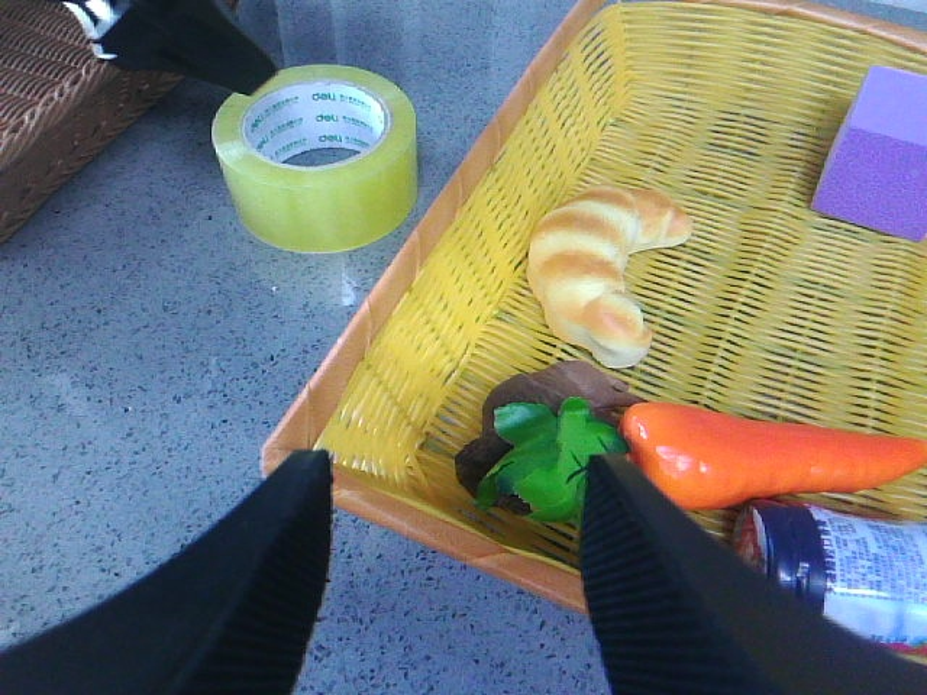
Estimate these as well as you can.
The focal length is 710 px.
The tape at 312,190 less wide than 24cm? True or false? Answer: true
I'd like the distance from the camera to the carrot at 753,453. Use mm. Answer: 272
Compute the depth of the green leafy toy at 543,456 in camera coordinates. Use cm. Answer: 24.7
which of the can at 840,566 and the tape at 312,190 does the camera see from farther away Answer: tape
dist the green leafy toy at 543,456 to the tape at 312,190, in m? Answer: 0.197
